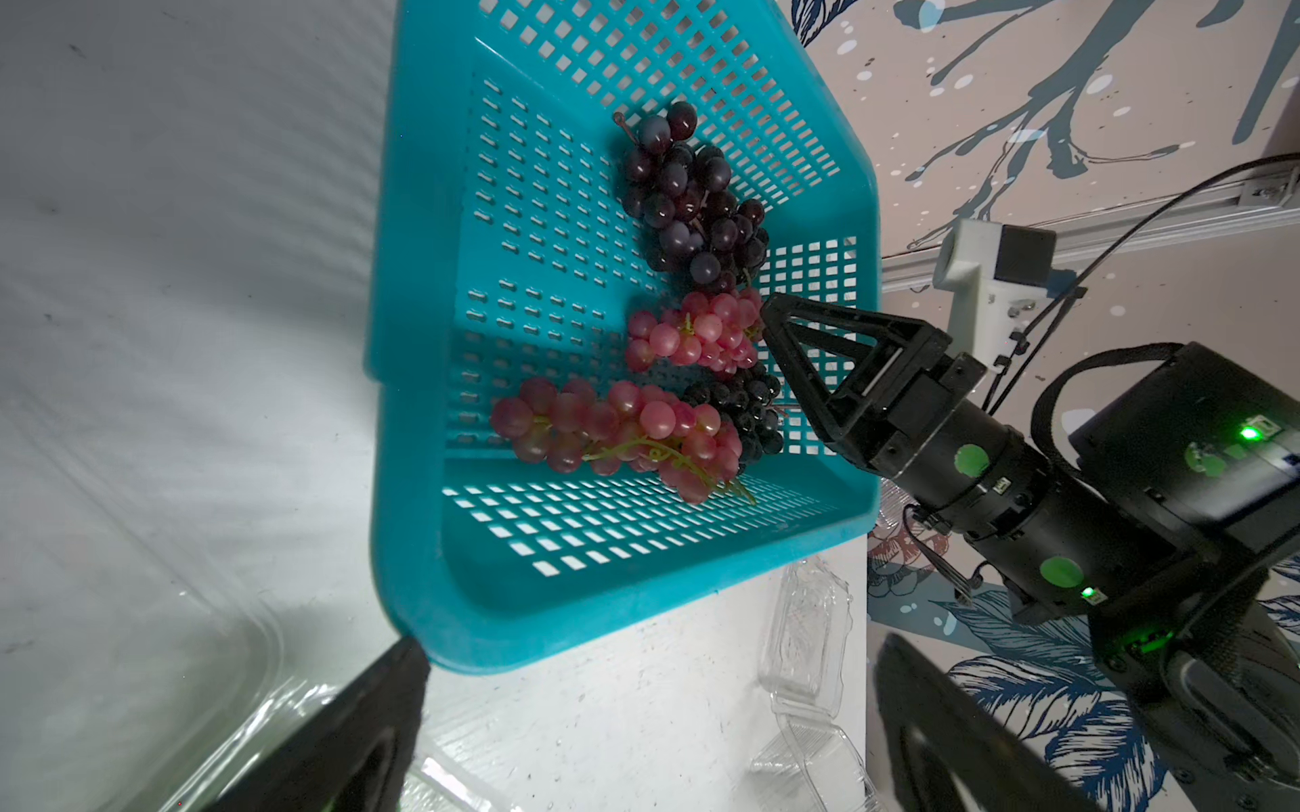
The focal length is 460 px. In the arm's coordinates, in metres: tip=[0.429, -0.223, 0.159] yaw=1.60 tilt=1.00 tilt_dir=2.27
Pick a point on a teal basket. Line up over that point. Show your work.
Teal basket: at (521, 559)
Going straight down, the gripper lands at: (543, 614)
Error right in the image ≈ 0.008 m (measured parallel to the ground, though from here the point appears left of the landing spot)
Error up in the image ≈ 0.009 m
Image right, in the arm's axes = (cos(yaw), sin(yaw)) = (cos(1.60), sin(1.60)) = (-0.029, 1.000)
Image up, in the arm's axes = (-sin(yaw), cos(yaw)) = (-1.000, -0.029)
Move = error right × image right + error up × image up = 0.008 × (-0.029, 1.000) + 0.009 × (-1.000, -0.029) = (-0.009, 0.008) m
New position = tip + move = (0.429, -0.223) + (-0.009, 0.008) = (0.420, -0.215) m
Length of the move = √((-0.009)² + 0.008²) = 0.012 m
Lined up already (within 0.02 m)? 0.012 < 0.02, so yes
